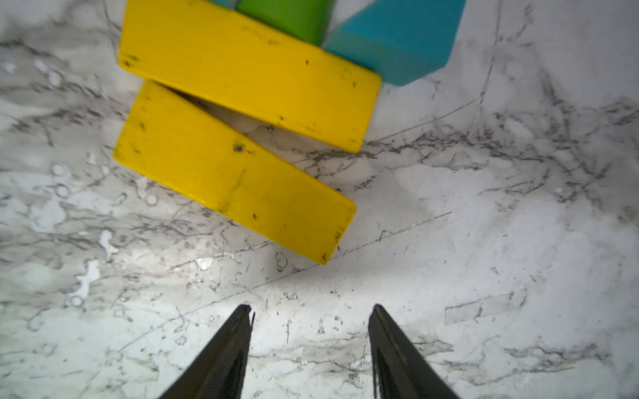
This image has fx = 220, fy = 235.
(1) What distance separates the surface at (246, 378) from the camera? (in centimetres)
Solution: 12.2
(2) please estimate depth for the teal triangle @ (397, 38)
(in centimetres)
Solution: 7.3
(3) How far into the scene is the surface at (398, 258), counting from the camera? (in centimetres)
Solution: 12.3
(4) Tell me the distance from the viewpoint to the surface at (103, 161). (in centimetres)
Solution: 9.2
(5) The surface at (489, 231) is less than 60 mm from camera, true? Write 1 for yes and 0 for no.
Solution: 0
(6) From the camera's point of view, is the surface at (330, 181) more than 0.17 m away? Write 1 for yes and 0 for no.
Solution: 0
